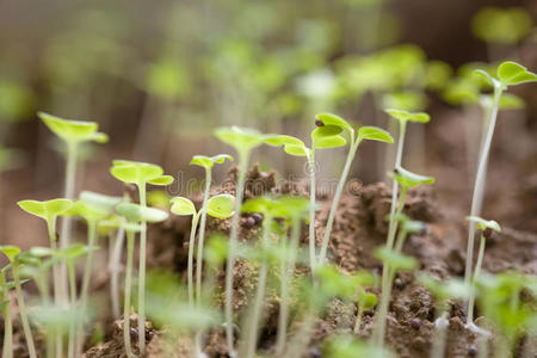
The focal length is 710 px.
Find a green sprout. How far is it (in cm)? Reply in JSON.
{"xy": [141, 181], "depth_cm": 14.2}
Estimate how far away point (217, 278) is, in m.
0.15
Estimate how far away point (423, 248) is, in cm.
17.1
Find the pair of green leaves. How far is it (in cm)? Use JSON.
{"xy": [73, 129], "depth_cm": 15.0}
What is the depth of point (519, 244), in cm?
17.8
